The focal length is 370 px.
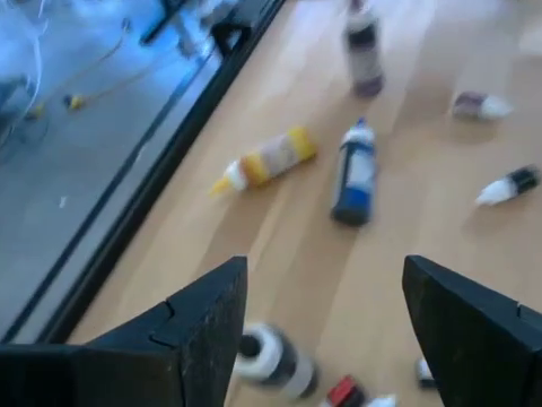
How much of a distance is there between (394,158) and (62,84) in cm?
329.8

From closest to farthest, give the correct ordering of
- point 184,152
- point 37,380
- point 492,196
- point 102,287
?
point 37,380 → point 492,196 → point 102,287 → point 184,152

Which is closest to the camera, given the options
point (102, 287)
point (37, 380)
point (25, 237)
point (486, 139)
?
point (37, 380)

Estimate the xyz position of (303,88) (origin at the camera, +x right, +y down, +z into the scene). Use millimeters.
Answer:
(41, -147, 469)

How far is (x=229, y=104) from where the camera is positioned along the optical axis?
502 millimetres

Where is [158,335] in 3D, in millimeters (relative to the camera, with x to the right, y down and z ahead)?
(-19, 22, 61)

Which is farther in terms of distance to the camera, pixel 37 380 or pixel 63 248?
pixel 63 248

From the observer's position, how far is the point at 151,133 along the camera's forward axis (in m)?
2.17

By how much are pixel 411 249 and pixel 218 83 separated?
354 millimetres

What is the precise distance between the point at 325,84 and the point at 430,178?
0.19m

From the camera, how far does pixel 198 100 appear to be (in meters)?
0.51

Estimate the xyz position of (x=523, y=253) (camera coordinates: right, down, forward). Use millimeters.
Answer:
(194, 39, 272)

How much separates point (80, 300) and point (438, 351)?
38.5cm

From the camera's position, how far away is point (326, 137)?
408 millimetres

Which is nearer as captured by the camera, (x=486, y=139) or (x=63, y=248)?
(x=486, y=139)

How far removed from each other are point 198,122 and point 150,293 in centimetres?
23.1

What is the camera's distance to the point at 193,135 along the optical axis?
481mm

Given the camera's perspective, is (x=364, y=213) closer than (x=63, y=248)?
Yes

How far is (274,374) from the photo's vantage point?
213mm

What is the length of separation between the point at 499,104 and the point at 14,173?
112.06 inches

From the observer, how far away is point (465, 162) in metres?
0.33

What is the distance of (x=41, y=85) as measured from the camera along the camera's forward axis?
308.3 cm

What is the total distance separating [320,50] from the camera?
0.50 metres
